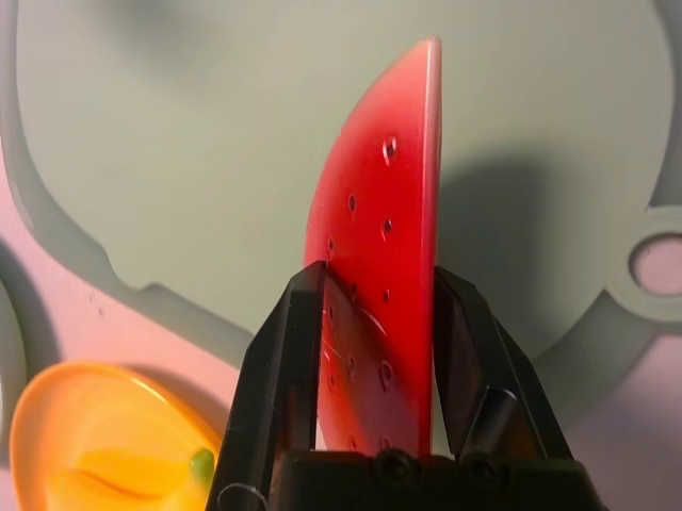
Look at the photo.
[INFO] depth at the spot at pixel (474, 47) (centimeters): 14.4
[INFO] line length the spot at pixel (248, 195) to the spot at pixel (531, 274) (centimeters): 12.5
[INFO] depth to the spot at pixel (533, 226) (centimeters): 14.3
